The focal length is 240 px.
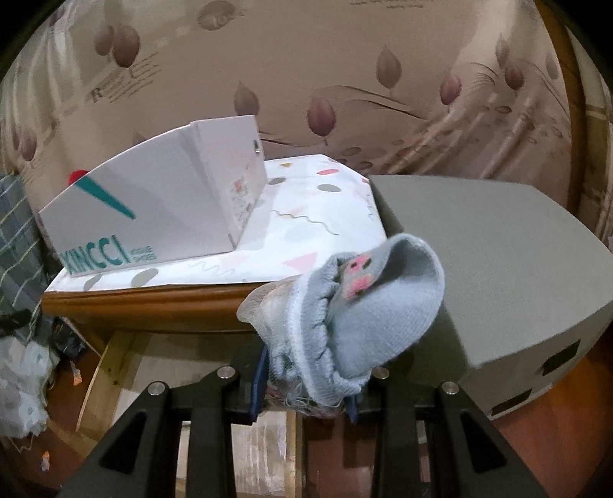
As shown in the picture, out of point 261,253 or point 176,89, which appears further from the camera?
point 176,89

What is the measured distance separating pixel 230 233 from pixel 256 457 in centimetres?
27.5

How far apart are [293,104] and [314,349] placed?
470mm

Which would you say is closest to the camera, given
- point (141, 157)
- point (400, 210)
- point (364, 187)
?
point (141, 157)

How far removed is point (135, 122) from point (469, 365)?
2.325 feet

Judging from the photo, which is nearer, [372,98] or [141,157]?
[141,157]

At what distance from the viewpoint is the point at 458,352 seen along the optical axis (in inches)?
5.06

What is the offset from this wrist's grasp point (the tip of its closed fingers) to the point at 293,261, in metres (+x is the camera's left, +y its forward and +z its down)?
(0.007, 0.041, -0.039)

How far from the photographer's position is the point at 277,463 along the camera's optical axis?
216mm

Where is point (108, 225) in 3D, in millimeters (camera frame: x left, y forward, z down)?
(191, 173, -38)

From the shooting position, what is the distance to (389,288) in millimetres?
64

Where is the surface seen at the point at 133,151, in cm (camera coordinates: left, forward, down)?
(13.3, 13.4, -8.9)

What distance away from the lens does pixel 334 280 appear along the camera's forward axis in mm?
82

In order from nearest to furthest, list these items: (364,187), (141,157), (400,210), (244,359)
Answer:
(244,359) → (141,157) → (400,210) → (364,187)

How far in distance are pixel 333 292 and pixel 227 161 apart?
17.4 centimetres

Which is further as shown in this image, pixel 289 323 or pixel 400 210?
pixel 400 210

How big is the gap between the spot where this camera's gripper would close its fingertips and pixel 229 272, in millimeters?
77

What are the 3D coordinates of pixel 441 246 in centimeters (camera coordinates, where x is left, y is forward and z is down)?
(-14.4, 21.4, -1.8)

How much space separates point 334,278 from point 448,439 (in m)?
0.066

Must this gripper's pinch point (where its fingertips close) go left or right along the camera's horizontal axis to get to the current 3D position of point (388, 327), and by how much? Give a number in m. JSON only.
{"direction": "right", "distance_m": 0.023}

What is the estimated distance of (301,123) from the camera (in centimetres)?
42.2

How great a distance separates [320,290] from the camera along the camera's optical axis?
0.079 m

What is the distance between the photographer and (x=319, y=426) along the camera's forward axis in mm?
455

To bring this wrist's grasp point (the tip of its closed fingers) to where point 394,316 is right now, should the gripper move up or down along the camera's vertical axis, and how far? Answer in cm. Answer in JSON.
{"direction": "up", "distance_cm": 2.2}

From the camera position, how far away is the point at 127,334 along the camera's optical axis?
36.6 cm

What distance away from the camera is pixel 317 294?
0.256 feet

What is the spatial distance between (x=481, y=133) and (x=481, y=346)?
499 mm
